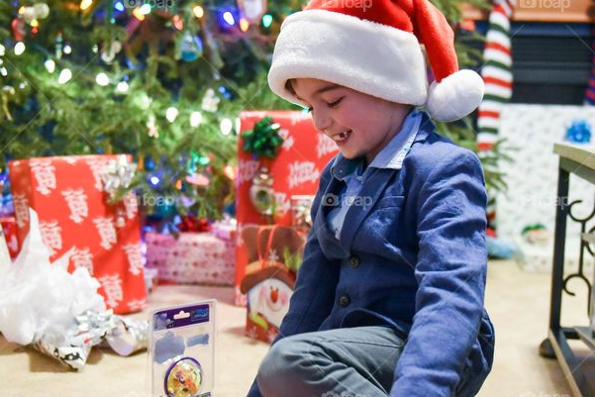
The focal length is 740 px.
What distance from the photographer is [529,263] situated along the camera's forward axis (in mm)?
2720

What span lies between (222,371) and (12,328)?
52cm

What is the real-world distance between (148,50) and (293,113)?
2.64 ft

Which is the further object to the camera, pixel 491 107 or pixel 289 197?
pixel 491 107

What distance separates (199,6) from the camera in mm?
2365

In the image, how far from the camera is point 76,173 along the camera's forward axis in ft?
6.75

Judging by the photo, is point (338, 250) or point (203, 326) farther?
point (203, 326)

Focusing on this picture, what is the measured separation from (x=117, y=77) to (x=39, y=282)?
0.86 m

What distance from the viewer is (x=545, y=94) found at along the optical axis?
3232mm

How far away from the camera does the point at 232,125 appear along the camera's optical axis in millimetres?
2373

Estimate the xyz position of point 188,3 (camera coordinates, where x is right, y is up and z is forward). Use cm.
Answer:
(-34, 60, 233)

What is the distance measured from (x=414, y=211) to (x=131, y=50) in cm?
175

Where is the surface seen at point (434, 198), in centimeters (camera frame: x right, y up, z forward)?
(18, 0, 97)

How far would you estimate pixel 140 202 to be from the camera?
2.26m

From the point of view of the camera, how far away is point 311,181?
2.12 meters

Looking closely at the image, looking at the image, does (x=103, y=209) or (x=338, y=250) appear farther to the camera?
(x=103, y=209)

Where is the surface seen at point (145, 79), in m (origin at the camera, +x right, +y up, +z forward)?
(-0.50, 0.39, 2.45)

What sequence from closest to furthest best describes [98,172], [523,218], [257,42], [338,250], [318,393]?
1. [318,393]
2. [338,250]
3. [98,172]
4. [257,42]
5. [523,218]

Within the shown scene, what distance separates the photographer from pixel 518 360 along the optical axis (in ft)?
5.68

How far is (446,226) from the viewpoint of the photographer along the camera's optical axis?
0.93m

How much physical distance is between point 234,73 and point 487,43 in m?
1.17

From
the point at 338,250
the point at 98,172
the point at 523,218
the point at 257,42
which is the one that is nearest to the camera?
the point at 338,250

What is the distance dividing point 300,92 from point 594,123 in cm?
235
